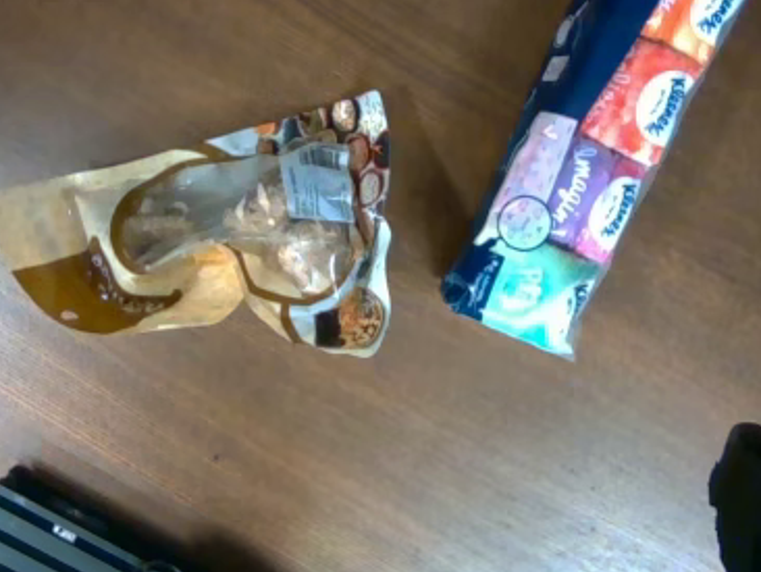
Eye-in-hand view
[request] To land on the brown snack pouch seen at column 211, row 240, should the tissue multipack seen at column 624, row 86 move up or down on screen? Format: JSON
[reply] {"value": "down"}
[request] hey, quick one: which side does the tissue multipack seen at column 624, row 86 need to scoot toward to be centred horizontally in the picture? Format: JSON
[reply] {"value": "left"}
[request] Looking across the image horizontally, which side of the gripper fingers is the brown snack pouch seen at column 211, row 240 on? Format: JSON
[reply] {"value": "left"}
